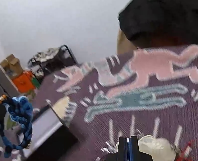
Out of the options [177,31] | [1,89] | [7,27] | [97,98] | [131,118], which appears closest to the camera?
[131,118]

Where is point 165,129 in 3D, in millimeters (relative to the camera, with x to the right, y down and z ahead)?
(117, 85, 244)

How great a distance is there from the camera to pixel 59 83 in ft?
1.76

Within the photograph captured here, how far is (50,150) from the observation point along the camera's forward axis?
27.2 cm

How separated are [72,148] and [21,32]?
2202 millimetres

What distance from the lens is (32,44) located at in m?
2.10

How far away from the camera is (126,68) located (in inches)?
17.14

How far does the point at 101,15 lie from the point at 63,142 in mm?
1586

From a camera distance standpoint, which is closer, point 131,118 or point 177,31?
point 131,118

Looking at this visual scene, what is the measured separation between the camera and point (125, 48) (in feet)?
2.04

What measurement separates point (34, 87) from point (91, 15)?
5.073 feet

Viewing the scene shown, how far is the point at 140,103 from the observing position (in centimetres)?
32.0

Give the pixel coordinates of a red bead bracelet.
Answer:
(186, 159)

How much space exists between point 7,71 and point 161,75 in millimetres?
2712

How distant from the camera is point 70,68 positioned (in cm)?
53.9

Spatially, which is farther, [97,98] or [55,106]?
[55,106]

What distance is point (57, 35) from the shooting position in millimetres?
1916

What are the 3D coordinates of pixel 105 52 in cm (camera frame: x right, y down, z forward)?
(8.1, -35.0, 191.6)
